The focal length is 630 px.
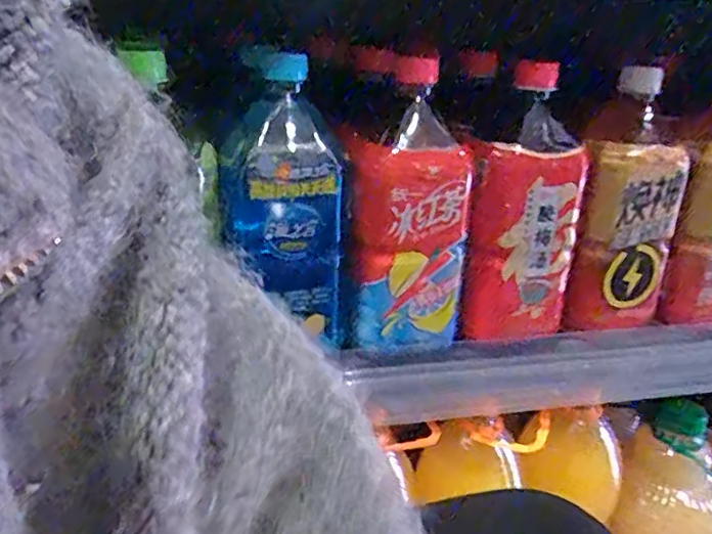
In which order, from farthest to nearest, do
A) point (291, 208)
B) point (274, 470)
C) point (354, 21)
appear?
1. point (354, 21)
2. point (291, 208)
3. point (274, 470)

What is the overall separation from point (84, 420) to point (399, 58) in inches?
12.75

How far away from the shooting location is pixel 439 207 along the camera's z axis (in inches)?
17.19

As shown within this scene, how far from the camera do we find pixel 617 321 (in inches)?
20.58

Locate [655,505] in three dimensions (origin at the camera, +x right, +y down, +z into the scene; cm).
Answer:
(27.6, 22.0, 58.1)

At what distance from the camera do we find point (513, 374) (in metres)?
0.50

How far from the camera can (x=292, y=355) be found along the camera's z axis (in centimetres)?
23.8

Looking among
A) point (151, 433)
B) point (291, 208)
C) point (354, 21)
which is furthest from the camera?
point (354, 21)

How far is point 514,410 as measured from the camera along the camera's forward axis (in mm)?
503

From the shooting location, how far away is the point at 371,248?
1.467 feet

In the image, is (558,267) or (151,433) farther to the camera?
(558,267)

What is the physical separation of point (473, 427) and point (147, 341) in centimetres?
37.7

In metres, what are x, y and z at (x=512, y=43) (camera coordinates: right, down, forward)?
(0.106, -0.152, 0.430)

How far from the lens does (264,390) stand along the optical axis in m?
0.23

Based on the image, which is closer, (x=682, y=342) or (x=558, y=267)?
(x=558, y=267)

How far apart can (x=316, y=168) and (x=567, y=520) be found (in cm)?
26.1

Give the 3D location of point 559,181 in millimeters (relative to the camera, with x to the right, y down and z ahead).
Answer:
(149, -63, 463)

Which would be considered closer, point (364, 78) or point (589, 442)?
point (364, 78)

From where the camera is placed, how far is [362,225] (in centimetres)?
44.6

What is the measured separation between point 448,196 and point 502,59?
0.12 metres

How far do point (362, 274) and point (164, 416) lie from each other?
282mm

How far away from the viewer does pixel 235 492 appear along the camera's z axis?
202mm

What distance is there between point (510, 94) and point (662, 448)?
346 mm
